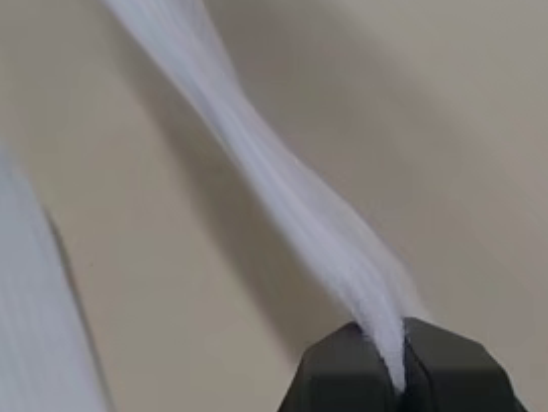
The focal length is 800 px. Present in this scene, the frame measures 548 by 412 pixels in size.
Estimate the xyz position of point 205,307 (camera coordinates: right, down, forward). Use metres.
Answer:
(-0.018, 0.027, 0.210)

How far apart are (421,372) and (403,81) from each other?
215 millimetres

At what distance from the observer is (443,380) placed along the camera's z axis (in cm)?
7.2

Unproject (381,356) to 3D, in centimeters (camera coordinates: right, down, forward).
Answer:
(1.1, 1.6, 8.1)

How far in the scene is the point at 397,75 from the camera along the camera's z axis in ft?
0.920

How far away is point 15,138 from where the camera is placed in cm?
25.1

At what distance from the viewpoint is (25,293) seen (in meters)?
0.211

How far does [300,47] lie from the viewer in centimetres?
29.0

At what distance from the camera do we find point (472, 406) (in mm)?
68

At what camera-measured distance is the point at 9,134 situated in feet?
0.829

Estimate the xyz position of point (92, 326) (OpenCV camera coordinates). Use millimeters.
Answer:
(-47, 31, 205)

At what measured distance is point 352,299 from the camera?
0.093 meters

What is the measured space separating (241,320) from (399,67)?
12.1cm

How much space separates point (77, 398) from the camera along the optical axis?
18.9 centimetres
